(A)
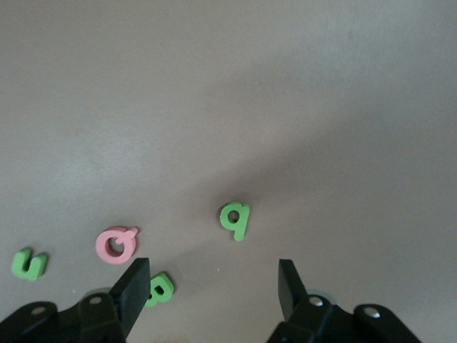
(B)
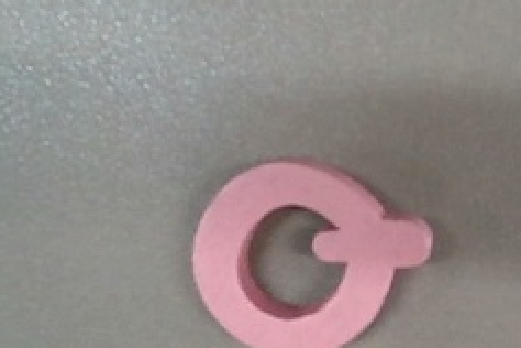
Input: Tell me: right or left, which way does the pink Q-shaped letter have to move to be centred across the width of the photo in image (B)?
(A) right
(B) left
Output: (B) left
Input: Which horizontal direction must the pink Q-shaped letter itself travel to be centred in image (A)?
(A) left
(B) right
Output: (B) right
